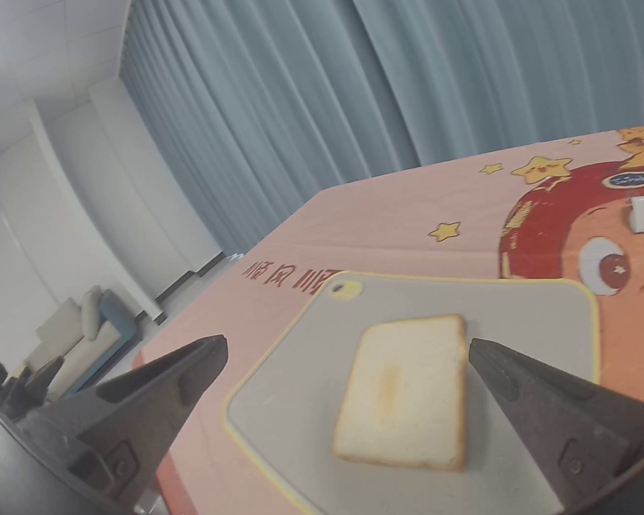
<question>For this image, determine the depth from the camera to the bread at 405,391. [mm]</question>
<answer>It's roughly 143 millimeters from the lens.</answer>
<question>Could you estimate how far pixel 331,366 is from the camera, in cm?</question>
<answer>Maybe 20.2 centimeters.</answer>
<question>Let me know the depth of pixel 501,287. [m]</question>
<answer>Estimated at 0.167 meters.</answer>
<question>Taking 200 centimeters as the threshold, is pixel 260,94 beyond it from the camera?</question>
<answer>no</answer>
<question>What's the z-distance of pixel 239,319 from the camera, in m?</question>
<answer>0.344 meters or so.</answer>
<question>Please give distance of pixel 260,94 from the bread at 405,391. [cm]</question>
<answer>Just about 145.7 centimeters.</answer>
